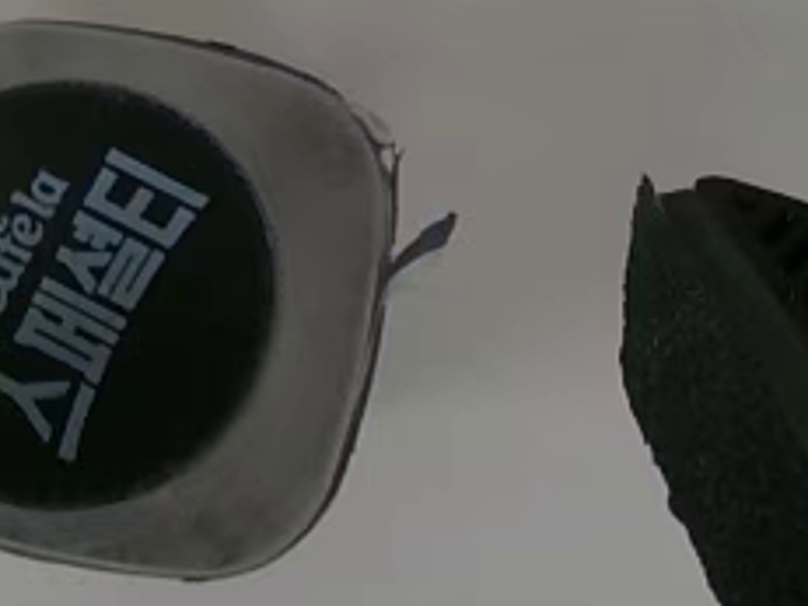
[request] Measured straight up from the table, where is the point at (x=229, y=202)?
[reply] It's 0.165 metres up.
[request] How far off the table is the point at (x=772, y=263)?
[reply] Its height is 0.186 metres.
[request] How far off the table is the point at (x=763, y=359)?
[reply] Its height is 0.196 metres.
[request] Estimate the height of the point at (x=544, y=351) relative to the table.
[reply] It's 0.000 metres up.
